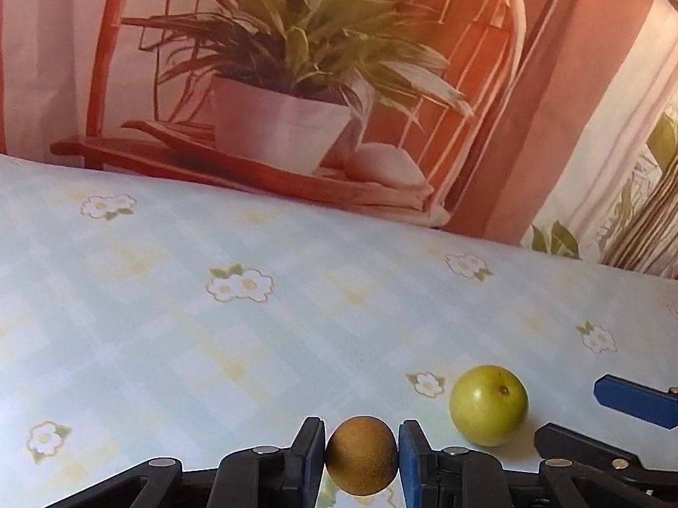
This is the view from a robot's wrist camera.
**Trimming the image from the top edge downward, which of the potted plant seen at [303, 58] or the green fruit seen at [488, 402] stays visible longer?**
The green fruit.

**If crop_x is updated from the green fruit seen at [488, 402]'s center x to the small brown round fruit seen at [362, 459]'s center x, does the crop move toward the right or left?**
Left.

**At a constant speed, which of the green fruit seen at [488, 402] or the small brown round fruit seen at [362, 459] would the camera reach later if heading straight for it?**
The green fruit.

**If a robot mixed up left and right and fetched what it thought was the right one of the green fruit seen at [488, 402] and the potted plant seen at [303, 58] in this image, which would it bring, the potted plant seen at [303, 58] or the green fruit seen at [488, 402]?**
The potted plant.

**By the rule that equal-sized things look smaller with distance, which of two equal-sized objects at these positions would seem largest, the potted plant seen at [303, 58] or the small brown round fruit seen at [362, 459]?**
The small brown round fruit.

